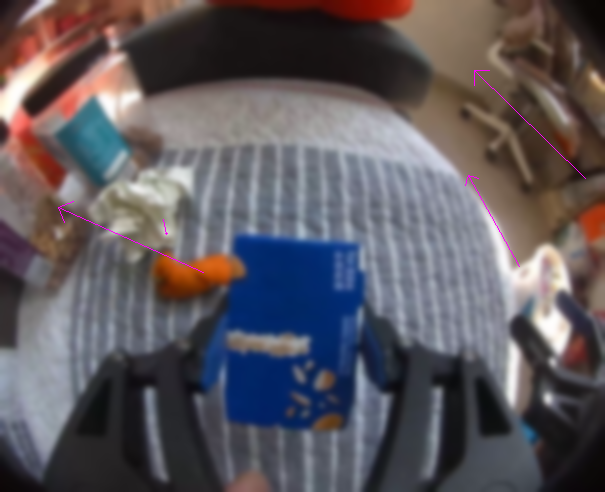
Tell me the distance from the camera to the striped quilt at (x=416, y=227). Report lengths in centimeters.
Maybe 20.6 cm.

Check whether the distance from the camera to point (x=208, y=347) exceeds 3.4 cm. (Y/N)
Y

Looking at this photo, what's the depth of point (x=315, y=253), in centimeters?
9.3 cm or so.

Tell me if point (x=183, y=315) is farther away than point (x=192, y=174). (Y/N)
N

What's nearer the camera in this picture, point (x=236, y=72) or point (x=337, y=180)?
The closer one is point (x=337, y=180).

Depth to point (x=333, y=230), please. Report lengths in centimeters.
The depth is 19.9 cm.

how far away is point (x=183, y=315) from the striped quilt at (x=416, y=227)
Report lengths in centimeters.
It comes to 22.2 cm.

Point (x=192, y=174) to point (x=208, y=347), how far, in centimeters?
approx 16.0 cm

